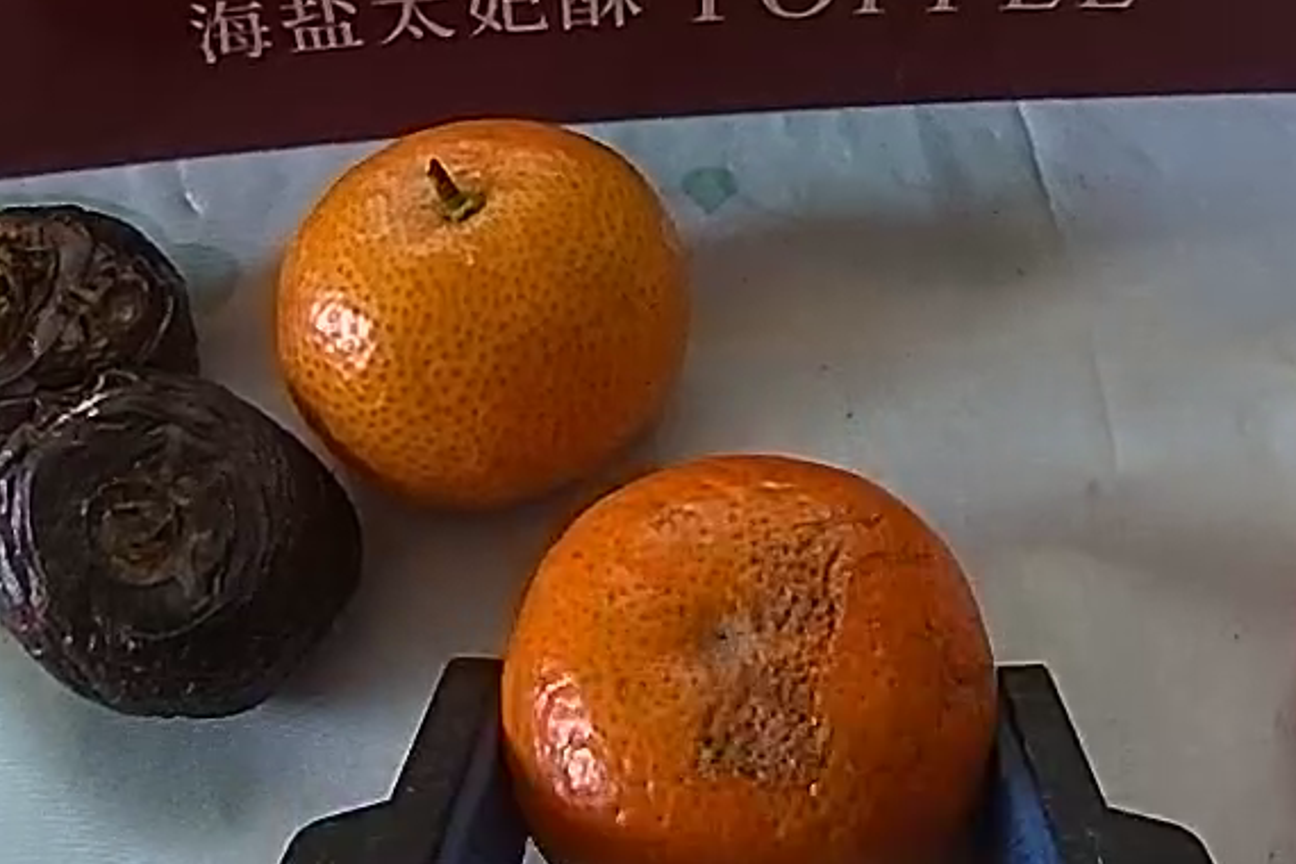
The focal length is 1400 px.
(1) Which one is less deep in the scene, the large orange mandarin at (753,699) or the small orange at (487,287)?
Solution: the large orange mandarin
(2) How wide must the gripper open to fit around the small orange at (487,287) (metres)? No need to be exact.
Solution: approx. 0.04 m
